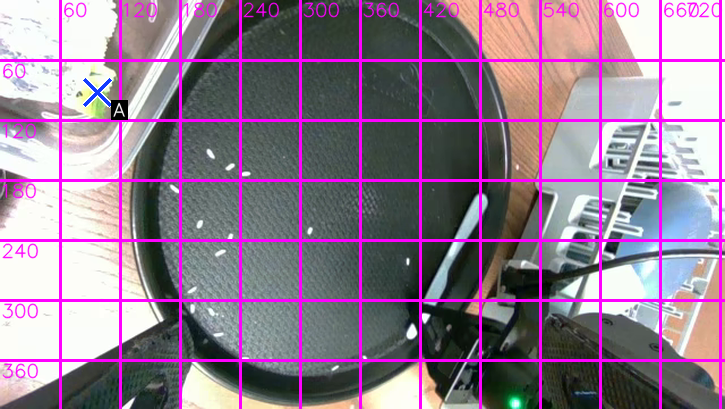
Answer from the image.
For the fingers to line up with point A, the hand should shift 0.135m left.
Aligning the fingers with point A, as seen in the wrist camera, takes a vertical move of 0.042m up.
